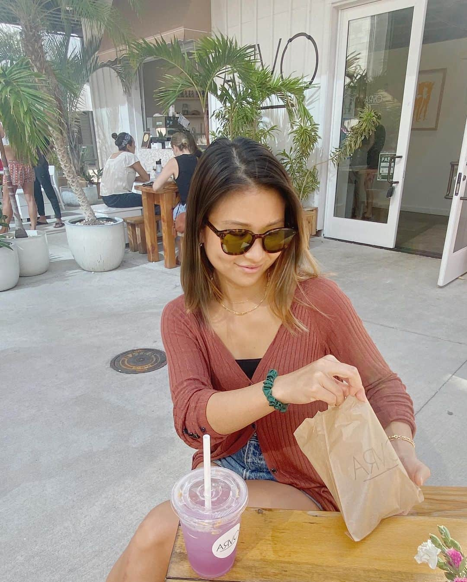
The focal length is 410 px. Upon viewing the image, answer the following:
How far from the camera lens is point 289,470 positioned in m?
1.11

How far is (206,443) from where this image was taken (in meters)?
0.69

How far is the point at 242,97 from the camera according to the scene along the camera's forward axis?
481cm

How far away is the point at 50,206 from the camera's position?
7965 millimetres

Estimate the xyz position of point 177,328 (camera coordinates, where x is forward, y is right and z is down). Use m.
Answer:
(1.16, -0.16, 0.11)

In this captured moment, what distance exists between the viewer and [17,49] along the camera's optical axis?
5.49 metres

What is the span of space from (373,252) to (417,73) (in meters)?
1.99

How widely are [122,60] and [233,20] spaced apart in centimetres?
248

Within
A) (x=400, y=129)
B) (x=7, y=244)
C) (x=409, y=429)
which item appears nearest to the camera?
(x=409, y=429)

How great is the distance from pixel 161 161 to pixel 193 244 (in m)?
6.66

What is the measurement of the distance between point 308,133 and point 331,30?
1234mm

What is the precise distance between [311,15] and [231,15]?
1329 millimetres

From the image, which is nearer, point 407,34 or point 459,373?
point 459,373

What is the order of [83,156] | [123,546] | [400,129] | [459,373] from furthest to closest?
[83,156] → [400,129] → [459,373] → [123,546]

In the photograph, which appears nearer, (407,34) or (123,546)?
(123,546)

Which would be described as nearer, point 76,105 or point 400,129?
point 400,129

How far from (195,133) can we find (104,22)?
4.66 m

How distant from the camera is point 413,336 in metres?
2.90

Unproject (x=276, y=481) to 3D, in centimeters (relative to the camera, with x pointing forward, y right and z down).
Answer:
(112, 12, 52)

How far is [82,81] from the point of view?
26.3 ft

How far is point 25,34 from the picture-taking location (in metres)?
3.67

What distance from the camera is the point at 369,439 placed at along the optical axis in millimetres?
730

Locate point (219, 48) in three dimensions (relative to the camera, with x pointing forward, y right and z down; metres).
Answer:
(4.36, -0.15, -2.60)
